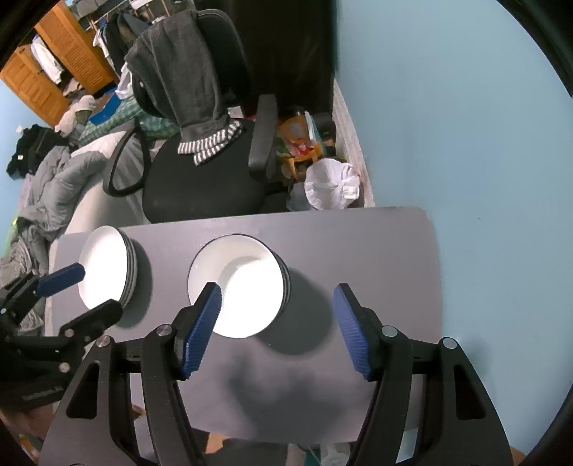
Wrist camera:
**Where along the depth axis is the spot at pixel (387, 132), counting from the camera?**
approximately 0.42 metres

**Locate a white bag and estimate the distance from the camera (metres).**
(330, 186), 0.70 metres

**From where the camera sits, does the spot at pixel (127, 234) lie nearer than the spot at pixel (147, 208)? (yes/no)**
yes

